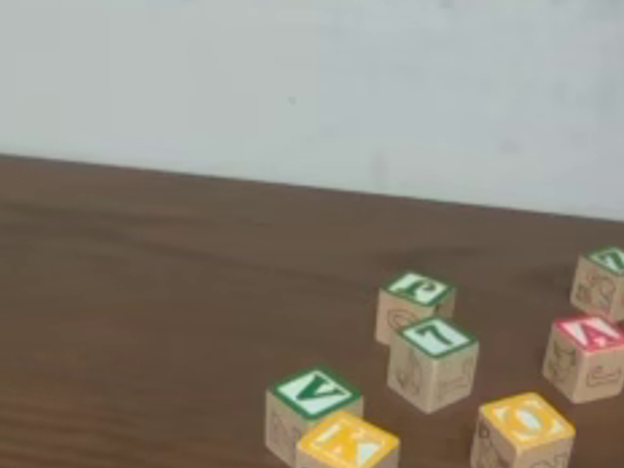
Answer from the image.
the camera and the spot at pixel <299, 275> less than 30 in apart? yes
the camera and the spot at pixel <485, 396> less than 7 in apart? no
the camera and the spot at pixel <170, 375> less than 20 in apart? yes
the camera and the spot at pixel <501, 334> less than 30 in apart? yes
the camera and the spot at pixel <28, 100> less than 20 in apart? no
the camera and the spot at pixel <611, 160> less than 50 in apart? yes
